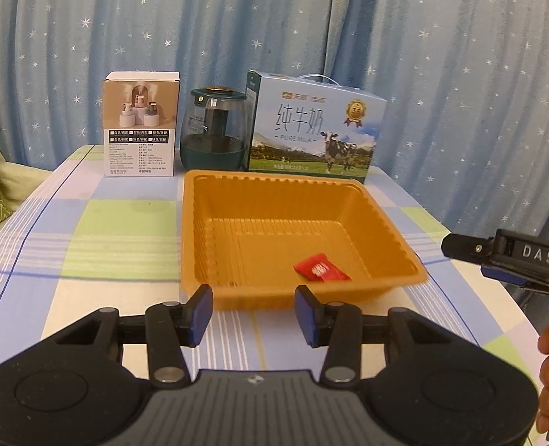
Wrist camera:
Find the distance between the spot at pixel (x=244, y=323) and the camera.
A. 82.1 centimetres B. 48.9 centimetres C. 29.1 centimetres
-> C
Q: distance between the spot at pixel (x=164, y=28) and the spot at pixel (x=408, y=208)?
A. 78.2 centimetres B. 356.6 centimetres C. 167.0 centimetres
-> A
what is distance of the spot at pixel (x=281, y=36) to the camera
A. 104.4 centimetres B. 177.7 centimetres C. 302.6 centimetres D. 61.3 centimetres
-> D
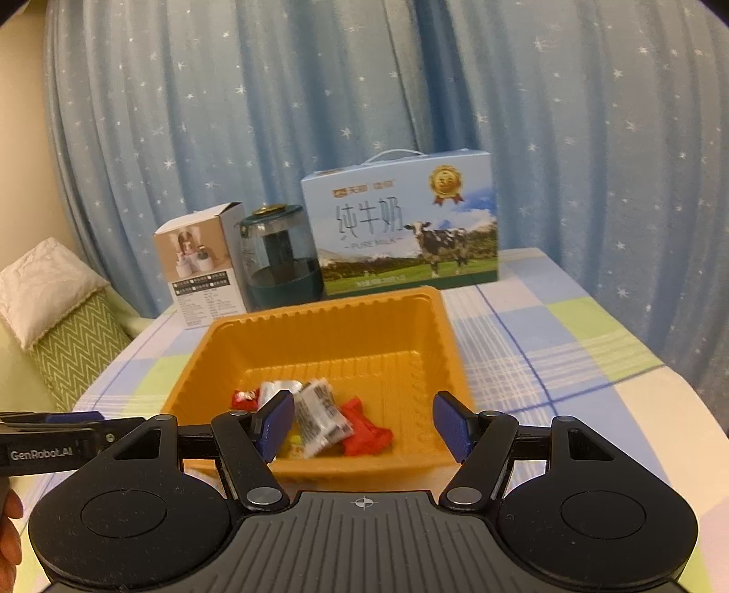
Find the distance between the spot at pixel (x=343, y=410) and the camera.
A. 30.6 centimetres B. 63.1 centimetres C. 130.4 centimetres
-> A
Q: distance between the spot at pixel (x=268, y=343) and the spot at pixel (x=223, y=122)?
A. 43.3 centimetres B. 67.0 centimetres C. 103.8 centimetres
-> B
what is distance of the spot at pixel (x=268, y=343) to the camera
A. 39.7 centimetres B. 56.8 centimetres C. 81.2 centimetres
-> A
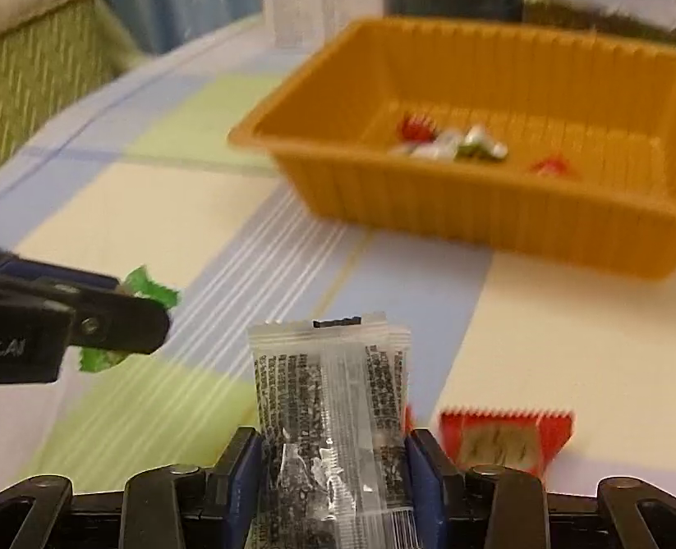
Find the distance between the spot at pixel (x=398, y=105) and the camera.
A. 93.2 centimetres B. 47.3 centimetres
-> B
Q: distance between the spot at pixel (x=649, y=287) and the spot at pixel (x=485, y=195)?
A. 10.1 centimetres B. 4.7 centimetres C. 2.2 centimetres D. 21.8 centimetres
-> A
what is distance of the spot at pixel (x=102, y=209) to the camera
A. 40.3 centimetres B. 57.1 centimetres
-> A
